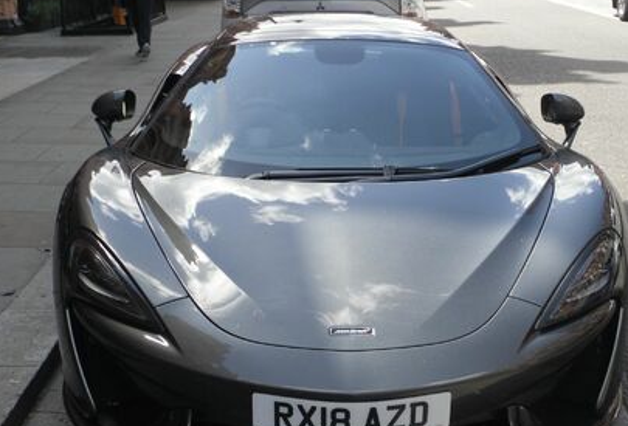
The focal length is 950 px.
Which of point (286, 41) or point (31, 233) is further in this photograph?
point (31, 233)

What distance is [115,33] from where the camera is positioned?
16.3 meters

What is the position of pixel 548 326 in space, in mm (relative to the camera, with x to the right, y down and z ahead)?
(658, 318, 2655)

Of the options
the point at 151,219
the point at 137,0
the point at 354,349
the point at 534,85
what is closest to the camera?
the point at 354,349

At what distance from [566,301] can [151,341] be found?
3.88 feet

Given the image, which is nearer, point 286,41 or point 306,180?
point 306,180

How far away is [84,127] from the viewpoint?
27.5ft

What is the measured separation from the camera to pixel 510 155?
355 cm

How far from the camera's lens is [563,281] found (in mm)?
2770

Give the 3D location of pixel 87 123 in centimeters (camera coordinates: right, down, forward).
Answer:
(-201, -80, 858)

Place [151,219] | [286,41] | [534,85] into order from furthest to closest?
1. [534,85]
2. [286,41]
3. [151,219]

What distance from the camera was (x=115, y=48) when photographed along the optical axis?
47.1 feet

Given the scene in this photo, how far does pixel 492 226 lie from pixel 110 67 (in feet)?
32.8

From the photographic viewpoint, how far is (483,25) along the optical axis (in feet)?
59.5

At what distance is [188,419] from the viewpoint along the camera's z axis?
2.62m

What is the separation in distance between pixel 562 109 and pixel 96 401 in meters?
2.32

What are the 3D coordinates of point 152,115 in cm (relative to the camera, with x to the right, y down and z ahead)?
(-68, -41, 405)

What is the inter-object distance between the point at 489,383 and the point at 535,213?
2.51 feet

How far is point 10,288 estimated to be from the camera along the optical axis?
448 centimetres

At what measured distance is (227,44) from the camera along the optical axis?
4.33 meters

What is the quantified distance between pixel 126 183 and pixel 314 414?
1.28 meters

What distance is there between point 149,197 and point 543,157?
147 cm
